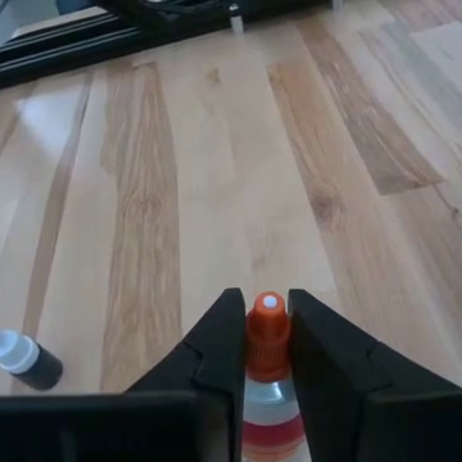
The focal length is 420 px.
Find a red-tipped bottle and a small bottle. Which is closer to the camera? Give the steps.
Red-tipped bottle: pixel (272, 422), depth ~ 10.2 cm
Small bottle: pixel (22, 357), depth ~ 20.2 cm
Depths: 10.2 < 20.2
Answer: red-tipped bottle
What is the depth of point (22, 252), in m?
0.297
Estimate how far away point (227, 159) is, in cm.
31.3
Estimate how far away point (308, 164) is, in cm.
29.2
